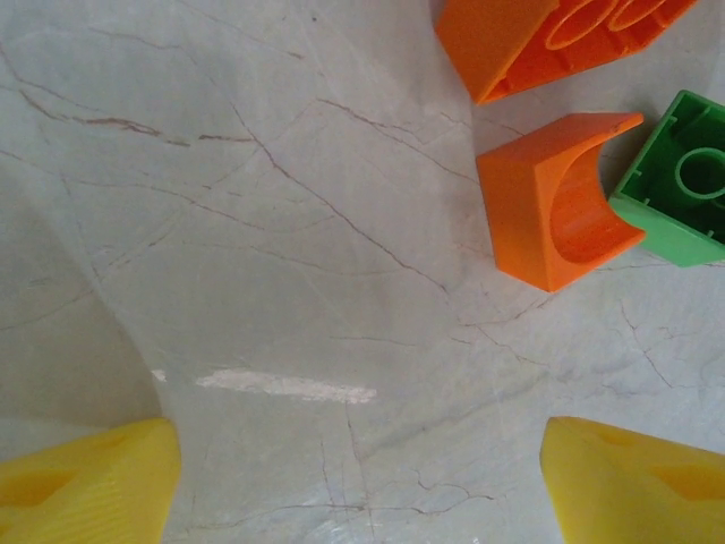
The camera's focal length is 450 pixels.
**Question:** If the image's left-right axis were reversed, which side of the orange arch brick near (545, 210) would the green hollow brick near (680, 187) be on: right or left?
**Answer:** left

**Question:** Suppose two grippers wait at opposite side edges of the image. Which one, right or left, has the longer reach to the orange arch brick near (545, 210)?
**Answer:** left

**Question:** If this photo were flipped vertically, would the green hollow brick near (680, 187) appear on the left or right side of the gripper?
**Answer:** right

